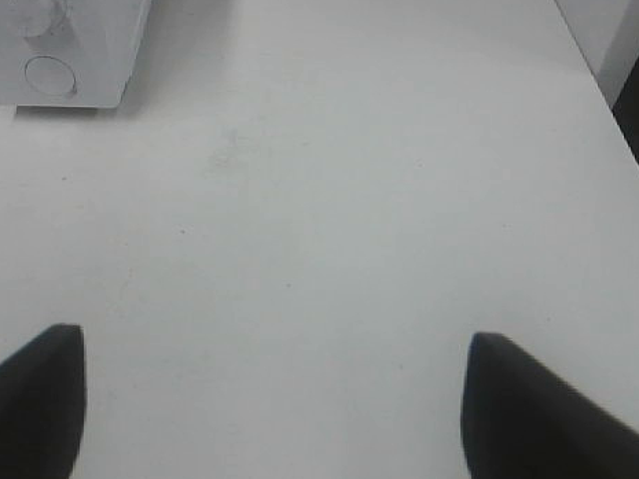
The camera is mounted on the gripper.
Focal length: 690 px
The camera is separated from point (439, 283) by 17.4 inches.
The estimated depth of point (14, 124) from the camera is 20.3 inches.
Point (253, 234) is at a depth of 18.1 inches.
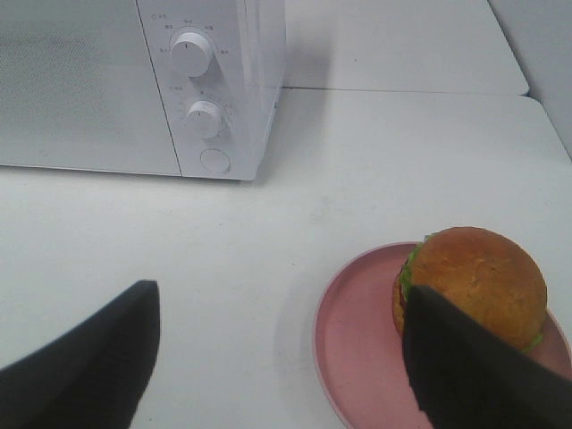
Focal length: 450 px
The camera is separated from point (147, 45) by 17.2 inches.
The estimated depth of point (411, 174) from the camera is 22.2 inches.
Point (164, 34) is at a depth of 16.7 inches.
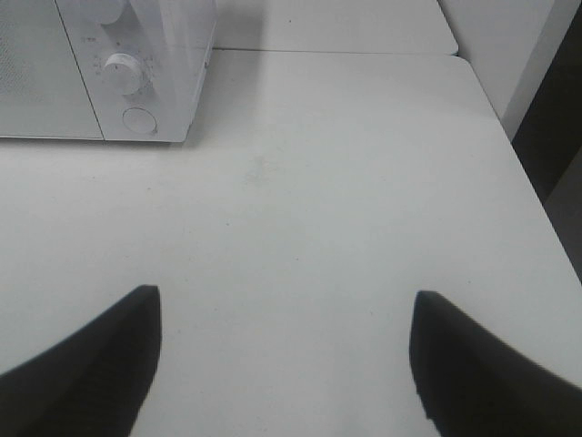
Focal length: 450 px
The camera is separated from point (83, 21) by 16.7 inches.
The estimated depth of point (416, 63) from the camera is 27.0 inches.
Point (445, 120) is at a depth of 23.2 inches.
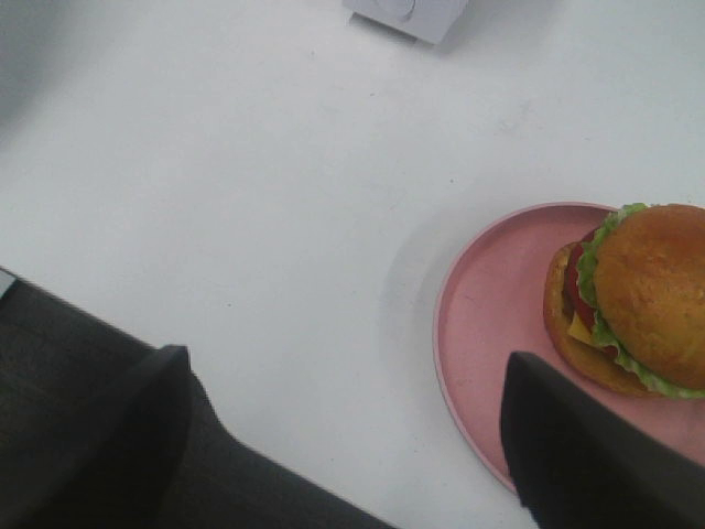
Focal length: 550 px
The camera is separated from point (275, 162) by 16.3 inches.
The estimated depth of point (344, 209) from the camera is 15.7 inches.
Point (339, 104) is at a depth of 17.4 inches.
